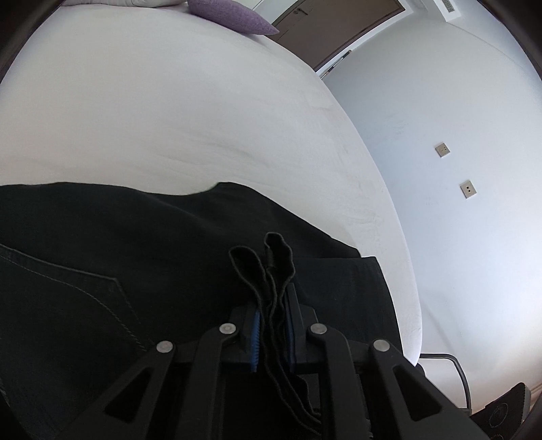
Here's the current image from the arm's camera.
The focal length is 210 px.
Input: Could you estimate how far point (368, 130) is from the camera?
Output: 60.1 inches
Input: depth of point (361, 252)
Output: 12.0 inches
Input: what's the real distance point (224, 182) to point (261, 83)
Output: 12.8 inches
Input: Has point (304, 368) got more than 4 inches of space between it and the camera? Reply YES or NO.
Output: NO
